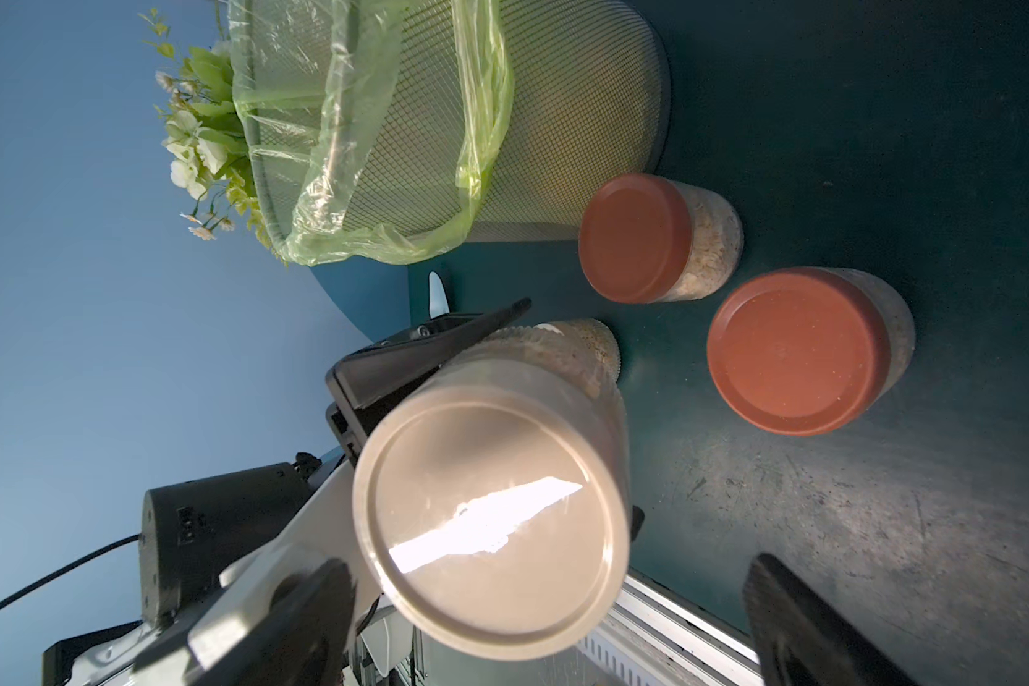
- Determine if the beige lid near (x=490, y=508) sits right or left of the jar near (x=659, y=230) in the picture.
- left
- On the screen, to get to the beige lid, which vertical direction does the jar need to take?
- down
- Which is it for the beige lid to reach the jar: farther from the camera, or closer to it?
- farther
